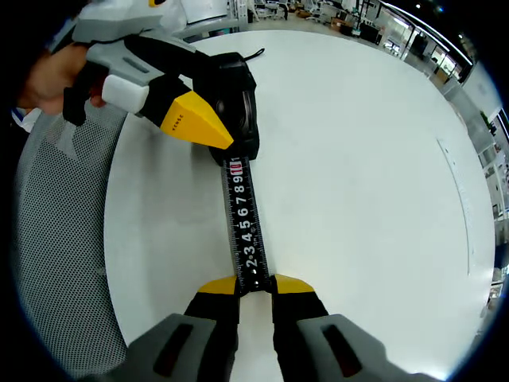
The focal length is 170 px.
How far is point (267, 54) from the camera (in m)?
0.23
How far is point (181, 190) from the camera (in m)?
0.15
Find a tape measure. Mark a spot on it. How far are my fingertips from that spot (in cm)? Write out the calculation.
Where the fingertips would meet: pixel (261, 274), depth ≈ 12.5 cm
Tape measure: pixel (246, 240), depth ≈ 12.0 cm
Ahead = object depth - fingertip depth = 12.0 - 12.5 = -0.5 cm
Right of the fingertips ≈ -1.1 cm
Down from the fingertips ≈ -3.0 cm
Distance = √(ahead² + right² + down²) = √((-0.5)² + (-1.1)² + (-3.0)²) = 3.2 cm
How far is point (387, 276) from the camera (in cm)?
11.6
